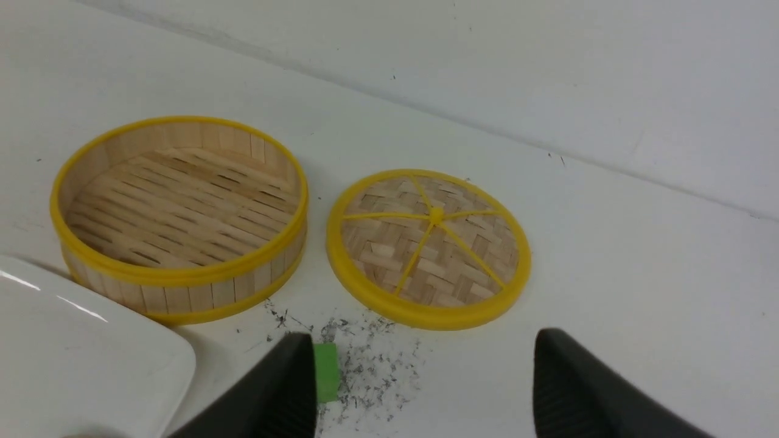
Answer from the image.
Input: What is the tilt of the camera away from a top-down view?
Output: ~47°
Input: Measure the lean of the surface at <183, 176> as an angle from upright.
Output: ~87°
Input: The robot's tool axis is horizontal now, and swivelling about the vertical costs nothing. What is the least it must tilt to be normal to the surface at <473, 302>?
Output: ~79°
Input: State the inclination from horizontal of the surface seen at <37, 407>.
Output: ~1°
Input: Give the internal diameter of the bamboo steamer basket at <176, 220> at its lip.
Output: ~212 mm
